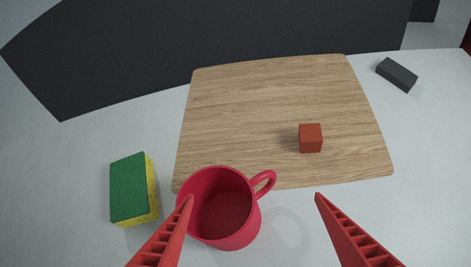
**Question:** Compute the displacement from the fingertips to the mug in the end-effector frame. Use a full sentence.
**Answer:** Relative to the gripper's fingertips, the mug is positioned 3 cm left, 11 cm down and 15 cm forward.

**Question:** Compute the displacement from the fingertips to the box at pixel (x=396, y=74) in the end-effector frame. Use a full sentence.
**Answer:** Relative to the gripper's fingertips, the box at pixel (x=396, y=74) is positioned 31 cm right, 9 cm up and 28 cm forward.

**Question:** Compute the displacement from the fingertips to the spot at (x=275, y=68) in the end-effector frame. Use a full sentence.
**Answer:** Relative to the gripper's fingertips, the spot at (x=275, y=68) is positioned 7 cm right, 8 cm up and 37 cm forward.

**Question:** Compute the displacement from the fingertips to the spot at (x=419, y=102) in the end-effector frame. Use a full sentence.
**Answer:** Relative to the gripper's fingertips, the spot at (x=419, y=102) is positioned 35 cm right, 4 cm up and 24 cm forward.

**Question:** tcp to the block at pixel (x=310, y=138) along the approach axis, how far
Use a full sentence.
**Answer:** The fingertips would draw level with the block at pixel (x=310, y=138) after a forward move of 18 cm.

